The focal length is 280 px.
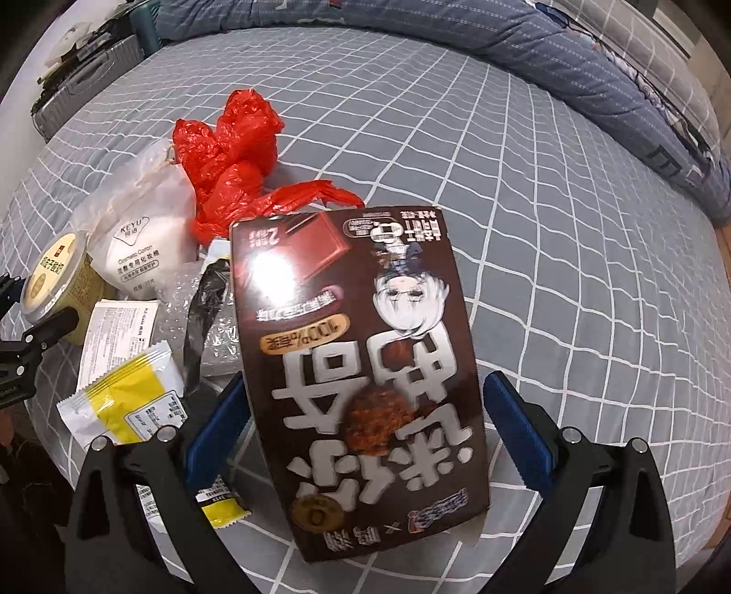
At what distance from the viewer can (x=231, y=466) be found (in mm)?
128

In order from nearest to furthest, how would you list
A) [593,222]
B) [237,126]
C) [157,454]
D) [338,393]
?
1. [157,454]
2. [338,393]
3. [237,126]
4. [593,222]

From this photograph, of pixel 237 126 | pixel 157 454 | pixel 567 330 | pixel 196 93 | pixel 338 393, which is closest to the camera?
pixel 157 454

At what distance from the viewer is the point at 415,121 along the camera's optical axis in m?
0.274

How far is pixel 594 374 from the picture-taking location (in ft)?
0.554

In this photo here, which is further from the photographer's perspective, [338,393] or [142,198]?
[142,198]

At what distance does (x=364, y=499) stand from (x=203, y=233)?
0.577 ft

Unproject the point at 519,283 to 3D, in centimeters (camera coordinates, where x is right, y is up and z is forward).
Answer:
(11.2, 1.1, 19.4)

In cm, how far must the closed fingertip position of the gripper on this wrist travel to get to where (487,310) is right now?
9.8

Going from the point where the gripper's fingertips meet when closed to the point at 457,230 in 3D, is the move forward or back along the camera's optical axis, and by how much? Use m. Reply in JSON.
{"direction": "forward", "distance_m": 0.078}

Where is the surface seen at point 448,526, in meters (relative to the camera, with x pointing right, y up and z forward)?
(0.035, -0.103, 0.092)

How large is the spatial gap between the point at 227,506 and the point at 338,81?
0.467 m

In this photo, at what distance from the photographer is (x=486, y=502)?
9.6cm

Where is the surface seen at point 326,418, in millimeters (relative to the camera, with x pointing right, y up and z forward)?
(-16, -43, 93)

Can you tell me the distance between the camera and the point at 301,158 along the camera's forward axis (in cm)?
22.8

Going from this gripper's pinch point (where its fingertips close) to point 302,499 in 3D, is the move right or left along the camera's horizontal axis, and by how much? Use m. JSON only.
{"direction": "left", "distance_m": 0.028}

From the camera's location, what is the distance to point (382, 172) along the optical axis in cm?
22.6

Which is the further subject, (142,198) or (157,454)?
(142,198)

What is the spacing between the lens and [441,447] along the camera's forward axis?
9.7 cm

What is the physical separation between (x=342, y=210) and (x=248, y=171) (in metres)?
0.104

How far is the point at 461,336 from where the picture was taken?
10.5 cm

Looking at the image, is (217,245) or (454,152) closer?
(217,245)

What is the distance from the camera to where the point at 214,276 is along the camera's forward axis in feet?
0.390

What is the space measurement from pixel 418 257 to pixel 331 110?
267 mm

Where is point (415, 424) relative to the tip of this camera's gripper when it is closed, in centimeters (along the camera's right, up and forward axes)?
(1.5, -1.1, -3.2)

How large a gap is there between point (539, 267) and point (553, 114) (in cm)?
42.1

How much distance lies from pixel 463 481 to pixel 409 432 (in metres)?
0.037
